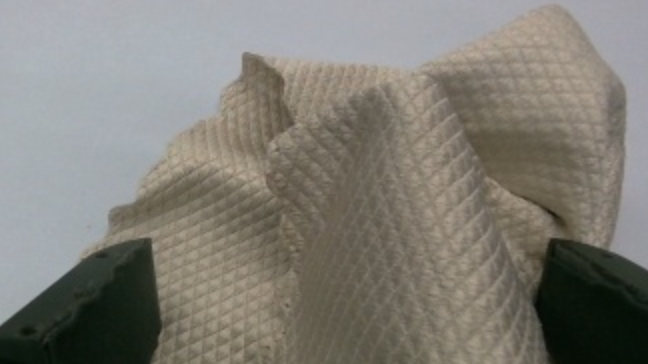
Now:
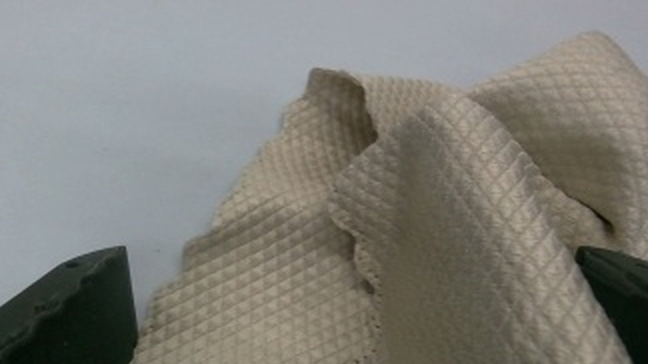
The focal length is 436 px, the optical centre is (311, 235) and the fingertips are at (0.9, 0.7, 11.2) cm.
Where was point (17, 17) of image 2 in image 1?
out of view
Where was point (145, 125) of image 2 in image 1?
[90, 112]
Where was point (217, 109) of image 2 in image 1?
[158, 96]
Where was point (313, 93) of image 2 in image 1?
[248, 75]
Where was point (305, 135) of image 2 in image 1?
[239, 117]
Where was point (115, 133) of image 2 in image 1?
[62, 120]
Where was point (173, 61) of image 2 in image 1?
[122, 54]
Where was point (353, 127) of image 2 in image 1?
[279, 113]
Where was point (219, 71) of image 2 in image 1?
[164, 61]
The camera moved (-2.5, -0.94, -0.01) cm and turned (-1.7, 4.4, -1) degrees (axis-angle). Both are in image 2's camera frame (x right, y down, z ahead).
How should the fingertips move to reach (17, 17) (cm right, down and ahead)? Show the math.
Match in image 1: out of view, so can't triangulate
Estimated depth ≈ 13.9 cm
Right of the camera = (x − centre x) × depth / focal length = (17 − 311) × 13.9 / 436 = -9.4 cm
Down from the camera = (y − centre y) × depth / focal length = (17 − 235) × 13.9 / 436 = -7.0 cm
From the fingertips = (right, down, depth) − fingertips = (-9.4, -7.0, 13.9) − (0.9, 0.7, 11.2) = (-10.3, -7.7, 2.7) cm
If I closed now, would that point be between the fingertips? no
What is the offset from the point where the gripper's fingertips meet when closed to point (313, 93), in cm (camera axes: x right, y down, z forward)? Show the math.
Match in image 1: (248, 75)
Lens distortion: small
With the camera's turn undone = (248, 75) rotated by (1.7, -4.4, 1) degrees = (215, 56)
Disparity in x = 215 − 313 = -98 px
Pixels from centre = 215 − 311 = -96 px
Depth = (focal length × move right − pixels from centre × move ahead) / disparity = (436 × (-2.5) − (-96) × (-0.01)) / (-98) = (-1090 − 0.96) / (-98) = -1090.96 / (-98) = 11.1 cm
Right of the camera = (x − centre x) × depth / focal length = (313 − 311) × 11.1 / 436 = 0.1 cm
Down from the camera = (y − centre y) × depth / focal length = (93 − 235) × 11.1 / 436 = -3.6 cm
From the fingertips = (right, down, depth) − fingertips = (0.1, -3.6, 11.1) − (0.9, 0.7, 11.2) = (-0.8, -4.3, -0.1) cm
If I closed now, would that point be between the fingertips? no
